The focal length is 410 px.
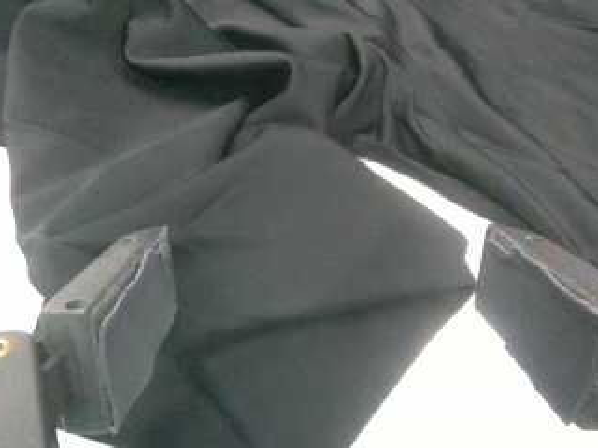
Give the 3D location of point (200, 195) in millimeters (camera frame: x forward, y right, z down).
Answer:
(144, -35, -10)

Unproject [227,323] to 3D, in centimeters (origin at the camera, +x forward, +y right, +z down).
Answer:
(11.9, -2.1, 3.0)

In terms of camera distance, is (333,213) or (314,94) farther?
(314,94)

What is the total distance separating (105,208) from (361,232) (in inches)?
3.57

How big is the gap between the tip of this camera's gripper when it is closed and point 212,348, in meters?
0.044

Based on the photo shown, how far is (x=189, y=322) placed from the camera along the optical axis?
11.9 cm

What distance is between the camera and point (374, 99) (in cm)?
19.3

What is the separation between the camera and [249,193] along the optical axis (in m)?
0.152

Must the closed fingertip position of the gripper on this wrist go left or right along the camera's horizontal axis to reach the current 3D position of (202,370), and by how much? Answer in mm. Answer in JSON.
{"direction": "left", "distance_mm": 34}

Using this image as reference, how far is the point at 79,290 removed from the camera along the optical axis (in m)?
0.067

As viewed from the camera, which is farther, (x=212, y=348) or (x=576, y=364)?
(x=212, y=348)

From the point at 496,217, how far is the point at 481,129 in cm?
4.9

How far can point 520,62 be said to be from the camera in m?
0.230

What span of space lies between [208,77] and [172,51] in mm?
23

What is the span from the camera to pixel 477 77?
0.218 meters

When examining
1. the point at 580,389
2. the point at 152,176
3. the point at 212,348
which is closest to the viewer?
the point at 580,389

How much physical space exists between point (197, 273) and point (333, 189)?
0.211 feet

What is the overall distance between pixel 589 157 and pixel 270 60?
163 mm

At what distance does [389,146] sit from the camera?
0.186 m

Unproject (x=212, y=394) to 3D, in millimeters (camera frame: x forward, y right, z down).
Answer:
(111, -24, 47)

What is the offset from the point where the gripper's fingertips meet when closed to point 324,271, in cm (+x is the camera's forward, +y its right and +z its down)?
(2.5, 0.2, 1.0)

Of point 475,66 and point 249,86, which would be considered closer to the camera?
point 249,86

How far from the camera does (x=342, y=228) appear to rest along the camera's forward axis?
15.2 centimetres

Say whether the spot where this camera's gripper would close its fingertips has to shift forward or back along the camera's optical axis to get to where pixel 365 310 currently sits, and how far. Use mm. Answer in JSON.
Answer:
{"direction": "forward", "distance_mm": 22}

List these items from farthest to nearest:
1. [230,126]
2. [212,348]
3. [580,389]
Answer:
[230,126] → [212,348] → [580,389]

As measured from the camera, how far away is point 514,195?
18.1 centimetres

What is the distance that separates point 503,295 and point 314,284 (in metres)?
0.059
